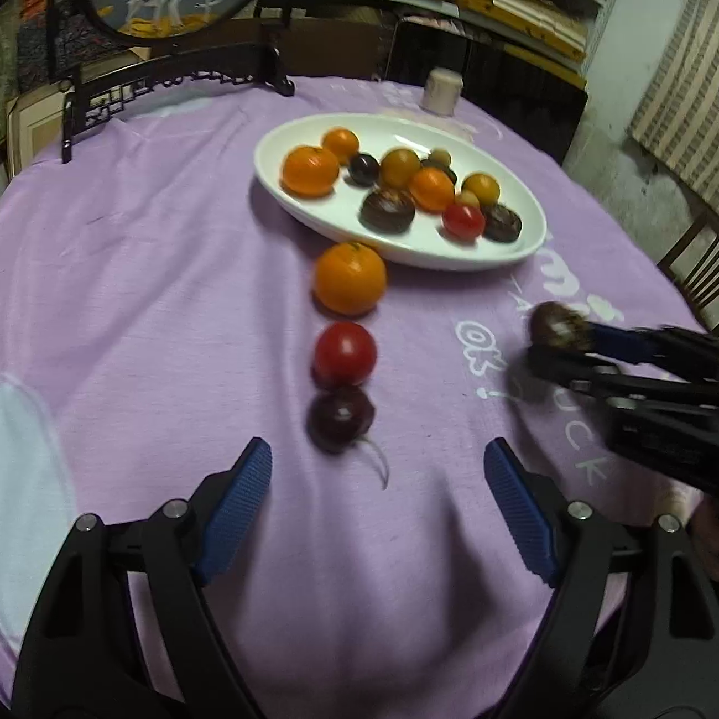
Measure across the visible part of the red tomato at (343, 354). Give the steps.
Real span ≈ 2.8 cm
Edges: (314, 354), (376, 354)
Span in pixels = 376 − 314 = 62 px
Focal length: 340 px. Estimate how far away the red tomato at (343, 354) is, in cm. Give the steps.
Depth = focal length × real span / span in pixels = 340 × 2.8 / 62 = 15.4 cm
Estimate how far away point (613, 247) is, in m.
0.338
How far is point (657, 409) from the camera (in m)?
0.086
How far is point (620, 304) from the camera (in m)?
0.269
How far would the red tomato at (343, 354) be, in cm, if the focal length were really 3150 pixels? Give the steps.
Depth = focal length × real span / span in pixels = 3150 × 2.8 / 62 = 142.3 cm
